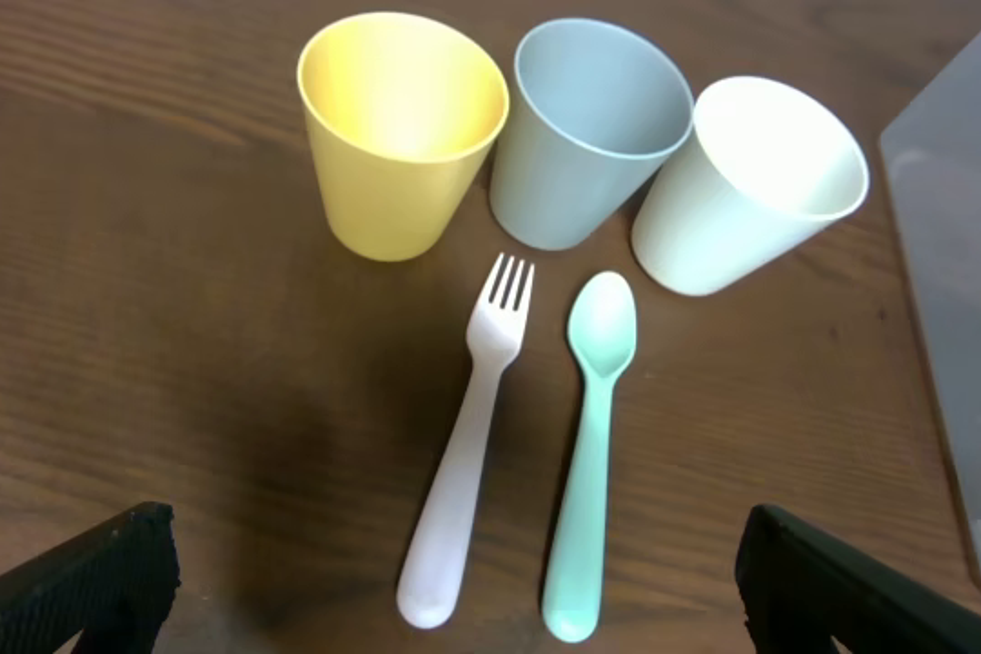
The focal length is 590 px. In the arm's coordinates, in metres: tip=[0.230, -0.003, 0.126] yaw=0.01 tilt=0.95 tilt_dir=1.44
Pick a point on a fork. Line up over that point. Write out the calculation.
Fork: at (473, 445)
Spot straight below the gripper: (371, 590)
Offset right in the image ≈ 0.038 m
Offset up in the image ≈ 0.055 m
Image right, in the arm's axes = (cos(yaw), sin(yaw)) = (cos(0.01), sin(0.01)) = (1.000, 0.010)
Image up, in the arm's axes = (-sin(yaw), cos(yaw)) = (-0.010, 1.000)
Move = offset right * image right + offset up * image up = 0.038 * (1.000, 0.010) + 0.055 * (-0.010, 1.000) = (0.037, 0.055) m
New position = tip + move = (0.230, -0.003) + (0.037, 0.055) = (0.267, 0.052) m
Length of the move = sqrt(0.037^2 + 0.055^2) = 0.066 m
Lined up already (within 0.02 m)? 0.066 >= 0.02, so no
